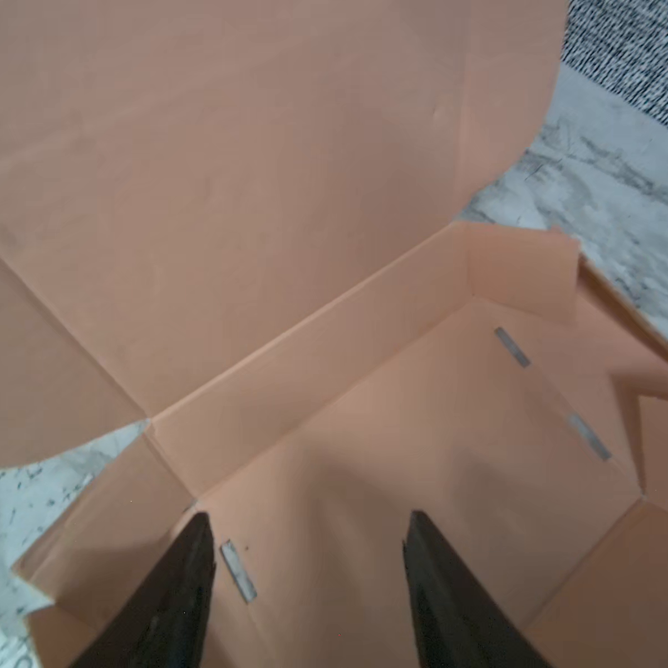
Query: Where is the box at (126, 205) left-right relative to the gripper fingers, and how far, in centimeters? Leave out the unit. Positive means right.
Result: -4.1
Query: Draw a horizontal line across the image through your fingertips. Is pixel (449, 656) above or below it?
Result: below
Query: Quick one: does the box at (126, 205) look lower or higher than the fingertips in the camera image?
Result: higher
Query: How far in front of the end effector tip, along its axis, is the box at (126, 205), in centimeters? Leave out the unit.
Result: 1.8
